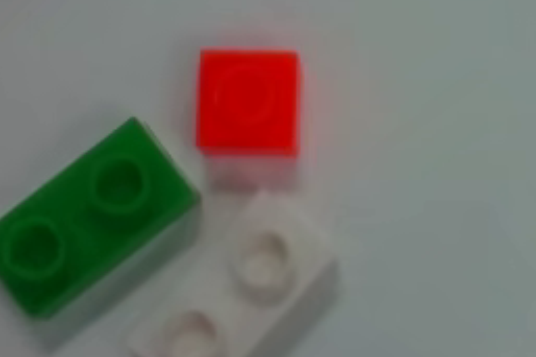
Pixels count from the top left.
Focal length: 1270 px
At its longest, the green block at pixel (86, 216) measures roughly three centimetres.
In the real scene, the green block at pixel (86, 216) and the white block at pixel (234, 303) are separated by three centimetres, point to point.
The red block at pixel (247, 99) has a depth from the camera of twenty centimetres.
